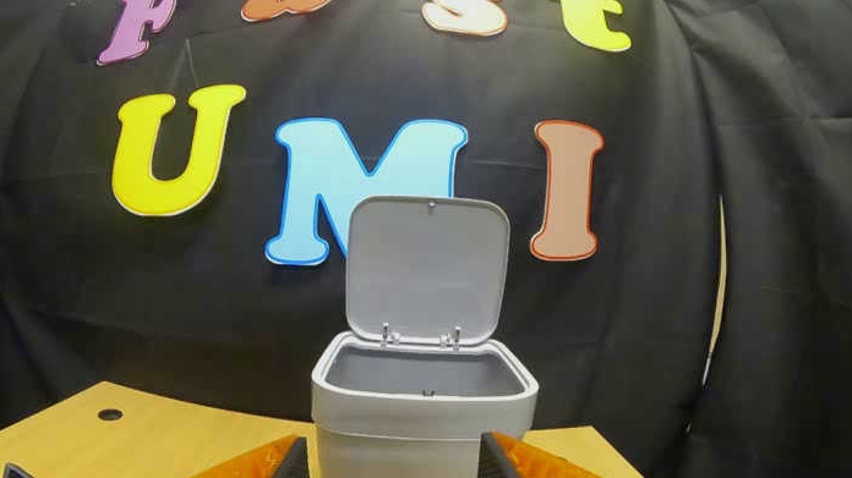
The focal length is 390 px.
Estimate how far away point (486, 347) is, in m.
0.466
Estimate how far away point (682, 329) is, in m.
0.636
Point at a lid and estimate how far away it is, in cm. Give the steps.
Position in the image: (430, 242)
Opposite edges: (346, 264), (505, 275)
Size in the image = √((505 − 346)² + (275 − 264)²) = 159 px
Actual size ≈ 19.1 cm
Depth = focal length × actual size / size in the image = 390 × 19.1 / 159 = 46.8 cm
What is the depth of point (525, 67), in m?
0.636
